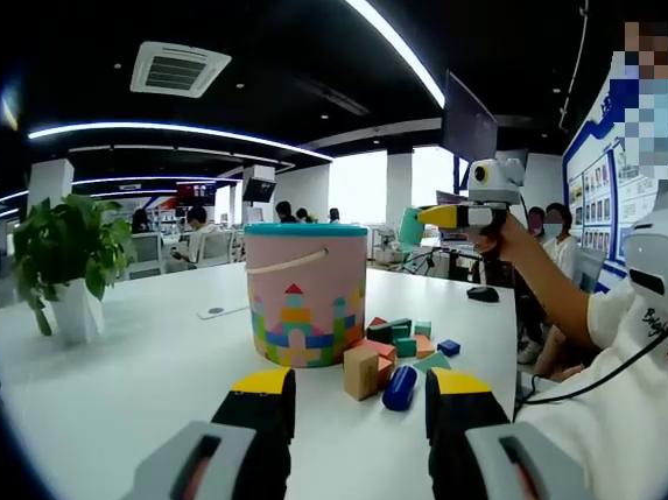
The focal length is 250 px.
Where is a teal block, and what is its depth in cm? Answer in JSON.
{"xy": [412, 226], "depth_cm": 28.8}
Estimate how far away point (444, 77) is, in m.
2.199
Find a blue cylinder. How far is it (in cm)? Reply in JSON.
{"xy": [400, 388], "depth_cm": 24.8}
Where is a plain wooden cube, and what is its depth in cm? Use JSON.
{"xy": [360, 371], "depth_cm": 25.8}
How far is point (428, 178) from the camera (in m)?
4.516
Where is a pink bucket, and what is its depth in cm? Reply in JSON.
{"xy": [306, 294], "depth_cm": 31.2}
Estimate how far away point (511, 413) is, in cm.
20.9
